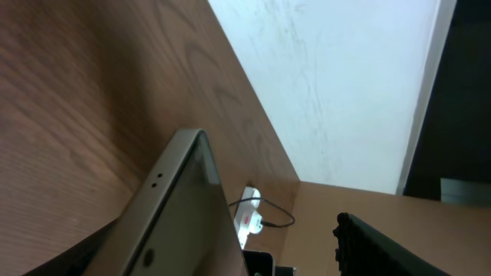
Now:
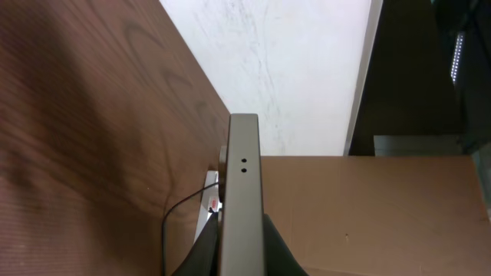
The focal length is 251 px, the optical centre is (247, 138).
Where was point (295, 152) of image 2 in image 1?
[341, 182]
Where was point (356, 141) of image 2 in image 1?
[413, 180]
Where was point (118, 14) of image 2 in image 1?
[183, 35]
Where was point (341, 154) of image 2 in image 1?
[394, 192]
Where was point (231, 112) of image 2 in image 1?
[277, 133]
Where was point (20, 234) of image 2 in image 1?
[75, 209]
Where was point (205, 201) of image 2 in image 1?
[239, 215]
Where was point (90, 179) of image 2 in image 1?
[136, 173]
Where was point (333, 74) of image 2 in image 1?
[386, 105]
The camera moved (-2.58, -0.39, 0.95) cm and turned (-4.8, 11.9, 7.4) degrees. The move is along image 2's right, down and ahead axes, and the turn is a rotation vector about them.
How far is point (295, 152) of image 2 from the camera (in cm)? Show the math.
Match in image 1: (341, 182)
Lens distortion: small
Corrected for the turn = (341, 182) rotated by (4.8, -11.9, -7.4) degrees = (288, 150)
Disparity in x = 288 - 295 = -7 px, too small to triangulate
Estimated depth ≈ 105.5 cm
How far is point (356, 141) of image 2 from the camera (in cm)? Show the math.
Match in image 1: (413, 180)
Lens distortion: small
Corrected for the turn = (413, 180) rotated by (4.8, -11.9, -7.4) degrees = (348, 139)
Disparity in x = 348 - 356 = -8 px, too small to triangulate
Estimated depth ≈ 104.1 cm
